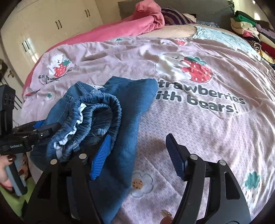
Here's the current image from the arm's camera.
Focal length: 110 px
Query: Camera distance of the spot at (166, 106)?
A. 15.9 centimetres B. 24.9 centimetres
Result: A
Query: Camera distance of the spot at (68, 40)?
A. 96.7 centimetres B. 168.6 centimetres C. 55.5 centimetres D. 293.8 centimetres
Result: C
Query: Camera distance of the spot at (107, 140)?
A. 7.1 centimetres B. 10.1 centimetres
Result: B
